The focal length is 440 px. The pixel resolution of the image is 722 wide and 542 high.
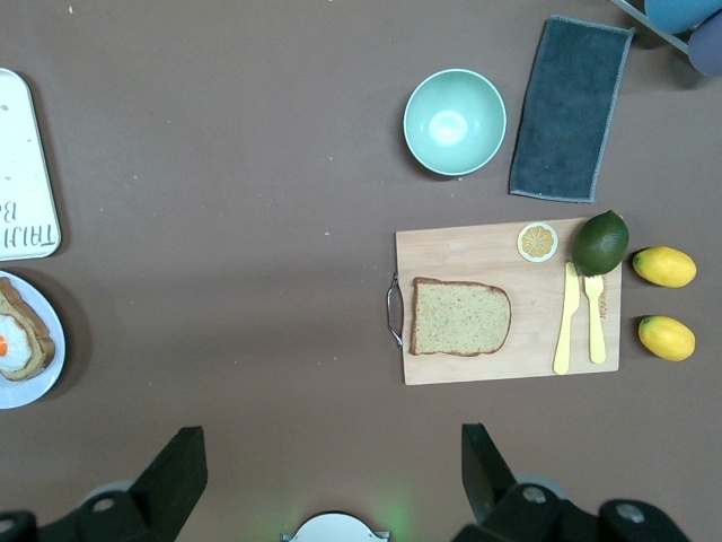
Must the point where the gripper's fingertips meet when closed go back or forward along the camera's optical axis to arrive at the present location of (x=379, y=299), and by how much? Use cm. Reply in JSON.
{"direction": "forward", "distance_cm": 49.7}

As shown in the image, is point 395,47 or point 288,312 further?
point 288,312

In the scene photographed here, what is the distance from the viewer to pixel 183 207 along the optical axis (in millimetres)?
642

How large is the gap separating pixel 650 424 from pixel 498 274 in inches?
13.95

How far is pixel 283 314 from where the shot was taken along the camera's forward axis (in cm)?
66.7

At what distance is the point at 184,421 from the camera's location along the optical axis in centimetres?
70.0

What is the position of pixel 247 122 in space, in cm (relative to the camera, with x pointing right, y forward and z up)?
(-16.5, 62.0, 21.4)

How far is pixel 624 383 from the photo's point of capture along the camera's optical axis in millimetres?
677

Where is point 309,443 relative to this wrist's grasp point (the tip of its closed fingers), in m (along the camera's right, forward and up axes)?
(-0.076, 0.538, -0.215)

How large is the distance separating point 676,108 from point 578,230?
0.706ft

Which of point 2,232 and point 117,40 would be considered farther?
point 2,232

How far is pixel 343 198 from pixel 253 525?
0.564 meters

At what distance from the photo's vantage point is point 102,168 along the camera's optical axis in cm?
63.5

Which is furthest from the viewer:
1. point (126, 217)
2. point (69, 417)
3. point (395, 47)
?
point (69, 417)

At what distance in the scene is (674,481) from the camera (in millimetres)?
704

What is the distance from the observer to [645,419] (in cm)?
68.7

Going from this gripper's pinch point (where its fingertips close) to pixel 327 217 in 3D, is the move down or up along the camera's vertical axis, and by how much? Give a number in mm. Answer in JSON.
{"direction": "up", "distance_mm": 141}

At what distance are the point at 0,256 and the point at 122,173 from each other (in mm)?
234

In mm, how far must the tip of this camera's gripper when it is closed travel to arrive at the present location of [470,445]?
54

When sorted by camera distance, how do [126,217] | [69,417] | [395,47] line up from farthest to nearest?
[69,417] → [126,217] → [395,47]

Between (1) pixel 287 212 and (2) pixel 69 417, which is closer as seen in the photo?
(1) pixel 287 212

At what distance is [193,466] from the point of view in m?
0.140

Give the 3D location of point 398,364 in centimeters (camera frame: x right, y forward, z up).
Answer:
(5.5, 67.7, -14.1)

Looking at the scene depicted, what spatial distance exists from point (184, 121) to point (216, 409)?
0.441 metres

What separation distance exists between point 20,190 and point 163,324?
0.284 meters

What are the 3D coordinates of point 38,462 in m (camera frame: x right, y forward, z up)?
(-0.537, 0.717, -0.314)

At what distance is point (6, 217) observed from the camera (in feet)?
2.124
